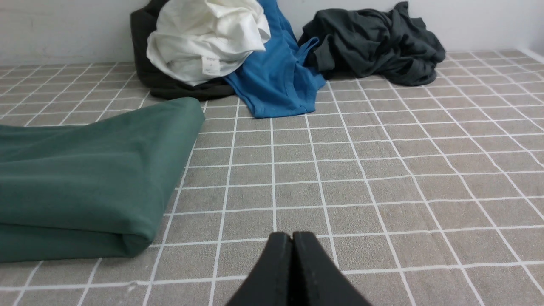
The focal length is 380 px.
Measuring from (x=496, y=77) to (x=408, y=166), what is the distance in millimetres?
336

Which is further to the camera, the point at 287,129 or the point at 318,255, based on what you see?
the point at 287,129

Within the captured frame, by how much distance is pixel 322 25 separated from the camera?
637 mm

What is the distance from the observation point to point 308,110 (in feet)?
1.78

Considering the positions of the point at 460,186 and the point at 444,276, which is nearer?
the point at 444,276

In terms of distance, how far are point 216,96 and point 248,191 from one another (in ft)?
0.81

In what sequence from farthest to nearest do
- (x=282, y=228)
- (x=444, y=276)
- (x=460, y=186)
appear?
1. (x=460, y=186)
2. (x=282, y=228)
3. (x=444, y=276)

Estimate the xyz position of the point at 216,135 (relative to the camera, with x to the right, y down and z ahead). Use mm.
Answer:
(-81, -31, 492)

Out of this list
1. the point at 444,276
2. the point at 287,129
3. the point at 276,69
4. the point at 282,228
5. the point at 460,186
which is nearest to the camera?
the point at 444,276

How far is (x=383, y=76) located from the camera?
2.138 feet

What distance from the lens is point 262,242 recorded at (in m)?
0.33

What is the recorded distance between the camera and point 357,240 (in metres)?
0.33

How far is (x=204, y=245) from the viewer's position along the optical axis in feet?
1.07

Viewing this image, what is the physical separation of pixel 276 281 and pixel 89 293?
255mm

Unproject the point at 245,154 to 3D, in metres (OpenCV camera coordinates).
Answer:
(-0.041, -0.006, 0.451)

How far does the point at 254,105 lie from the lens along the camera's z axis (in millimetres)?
549

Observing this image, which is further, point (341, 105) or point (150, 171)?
point (341, 105)

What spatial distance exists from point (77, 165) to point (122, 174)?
0.161 ft

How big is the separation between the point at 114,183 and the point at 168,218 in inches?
2.37

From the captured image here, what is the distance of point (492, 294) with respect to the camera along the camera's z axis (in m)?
0.28

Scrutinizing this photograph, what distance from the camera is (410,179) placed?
401 millimetres

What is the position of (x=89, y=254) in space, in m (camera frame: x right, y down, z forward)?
(-0.153, 0.076, 0.312)

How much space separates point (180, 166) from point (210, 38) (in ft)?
0.85
